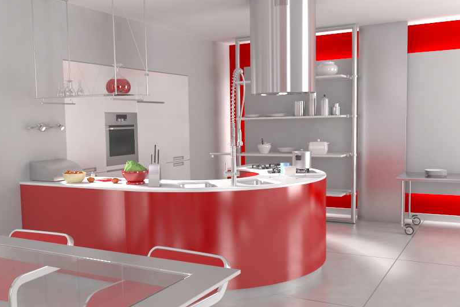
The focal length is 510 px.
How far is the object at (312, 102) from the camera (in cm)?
679.4
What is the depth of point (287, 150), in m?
7.195
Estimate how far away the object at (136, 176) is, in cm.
426.6
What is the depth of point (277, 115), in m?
7.016
